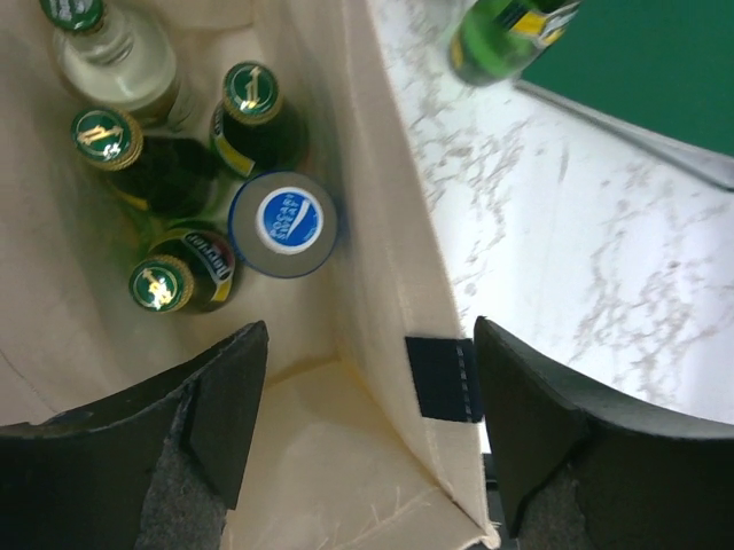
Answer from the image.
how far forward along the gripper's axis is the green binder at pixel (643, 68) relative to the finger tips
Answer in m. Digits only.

0.347

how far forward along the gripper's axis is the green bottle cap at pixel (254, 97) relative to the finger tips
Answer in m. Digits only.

0.120

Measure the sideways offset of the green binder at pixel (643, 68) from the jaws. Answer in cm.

right: 26.4

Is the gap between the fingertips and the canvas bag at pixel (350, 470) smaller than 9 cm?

no

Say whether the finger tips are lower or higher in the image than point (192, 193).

lower

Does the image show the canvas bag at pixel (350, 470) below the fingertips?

yes

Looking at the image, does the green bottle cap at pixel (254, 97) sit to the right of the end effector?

no

